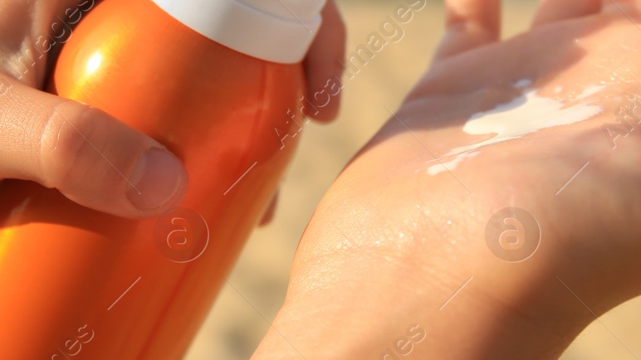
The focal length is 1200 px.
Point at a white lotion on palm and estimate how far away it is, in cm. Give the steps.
Position in the image: (517, 122)
Edges: (426, 168), (601, 87)
Apparent span = sqrt((601 - 426)**2 + (168 - 87)**2) = 193 px
Real span ~ 4.6 cm
Distance from the camera = focal length * real span / apparent span = 1200 * 4.6 / 193 = 28.6 cm
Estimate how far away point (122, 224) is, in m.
0.247
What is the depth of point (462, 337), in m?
0.249
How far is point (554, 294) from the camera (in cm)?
25.0
